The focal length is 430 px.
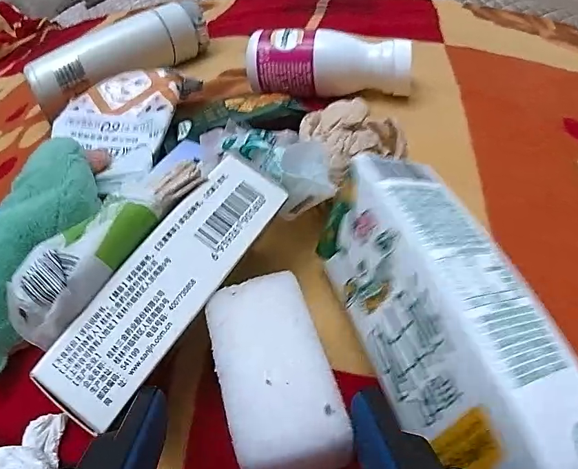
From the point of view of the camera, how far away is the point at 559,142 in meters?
0.23

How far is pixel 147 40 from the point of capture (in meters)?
0.33

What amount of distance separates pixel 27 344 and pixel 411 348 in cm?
16.6

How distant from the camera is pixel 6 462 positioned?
111 millimetres

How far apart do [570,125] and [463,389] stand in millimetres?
248

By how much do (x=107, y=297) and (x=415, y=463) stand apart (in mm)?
92

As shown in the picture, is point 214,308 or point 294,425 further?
point 214,308

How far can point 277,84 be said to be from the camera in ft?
0.89

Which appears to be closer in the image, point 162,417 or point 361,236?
point 162,417

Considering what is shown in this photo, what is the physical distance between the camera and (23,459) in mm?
116

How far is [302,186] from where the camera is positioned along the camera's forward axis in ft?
0.52

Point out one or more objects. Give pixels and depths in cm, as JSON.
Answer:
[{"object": "tall white carton", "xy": [461, 331], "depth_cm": 9.3}, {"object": "white foam block", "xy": [275, 365], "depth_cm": 10.9}]

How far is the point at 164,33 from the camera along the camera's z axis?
33.4 centimetres

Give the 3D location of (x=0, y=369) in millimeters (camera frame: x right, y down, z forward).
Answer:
(-126, 56, 148)

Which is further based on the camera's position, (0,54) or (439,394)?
(0,54)

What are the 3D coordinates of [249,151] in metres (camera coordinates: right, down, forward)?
(-0.014, -0.031, 0.158)

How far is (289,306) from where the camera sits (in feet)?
0.40

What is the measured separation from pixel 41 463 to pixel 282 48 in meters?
0.26
